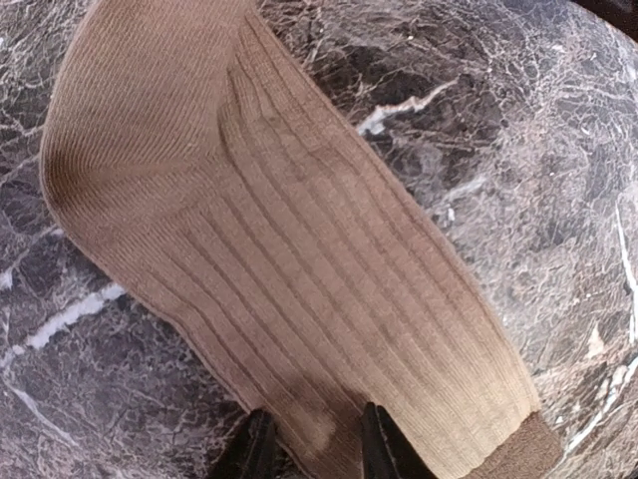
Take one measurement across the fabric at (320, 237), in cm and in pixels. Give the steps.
Physical size ≈ 7.7 cm
Opposite edges: (192, 346), (393, 177)
Apparent size = √((393 - 192)² + (346 - 177)²) = 263 px
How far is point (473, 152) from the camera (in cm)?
10.4
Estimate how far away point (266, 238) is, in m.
0.092
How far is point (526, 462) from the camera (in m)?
0.095
